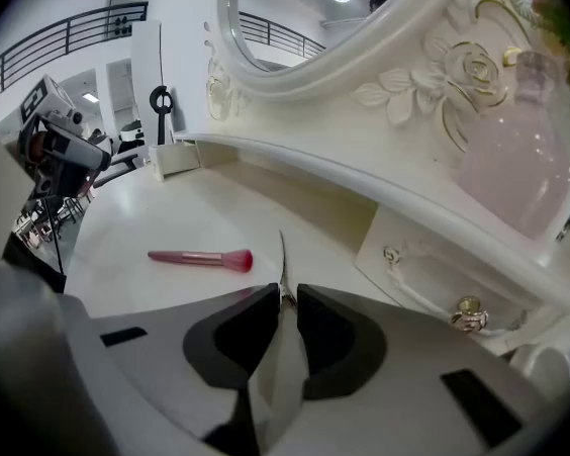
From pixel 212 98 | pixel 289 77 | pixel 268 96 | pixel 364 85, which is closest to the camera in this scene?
pixel 364 85

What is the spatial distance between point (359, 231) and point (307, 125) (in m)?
0.171

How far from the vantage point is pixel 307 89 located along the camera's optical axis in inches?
6.21

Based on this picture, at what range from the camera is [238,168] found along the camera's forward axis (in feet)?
1.074

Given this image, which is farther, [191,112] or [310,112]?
[191,112]

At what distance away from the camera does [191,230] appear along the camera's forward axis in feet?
0.572

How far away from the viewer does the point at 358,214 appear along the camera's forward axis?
0.630ft

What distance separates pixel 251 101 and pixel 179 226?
277 millimetres

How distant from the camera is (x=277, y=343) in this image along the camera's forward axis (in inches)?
3.60

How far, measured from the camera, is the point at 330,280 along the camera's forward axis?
127 millimetres

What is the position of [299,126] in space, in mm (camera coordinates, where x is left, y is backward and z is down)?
(-23, -211, -161)

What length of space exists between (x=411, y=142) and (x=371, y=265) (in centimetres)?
13.9

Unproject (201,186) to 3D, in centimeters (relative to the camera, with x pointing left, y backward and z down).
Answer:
(16.0, -26.4, -7.7)

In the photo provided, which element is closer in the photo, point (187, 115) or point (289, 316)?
point (289, 316)

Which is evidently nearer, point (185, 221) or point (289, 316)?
point (289, 316)

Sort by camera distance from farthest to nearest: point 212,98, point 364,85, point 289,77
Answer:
point 212,98
point 289,77
point 364,85

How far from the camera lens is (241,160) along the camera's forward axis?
36.9 cm

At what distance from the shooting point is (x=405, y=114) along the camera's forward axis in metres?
0.109

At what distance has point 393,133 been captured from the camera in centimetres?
13.0

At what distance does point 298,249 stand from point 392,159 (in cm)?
15.0

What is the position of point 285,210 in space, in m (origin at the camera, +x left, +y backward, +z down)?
(-0.001, -0.203, -0.023)

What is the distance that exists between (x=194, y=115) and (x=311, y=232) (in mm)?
811
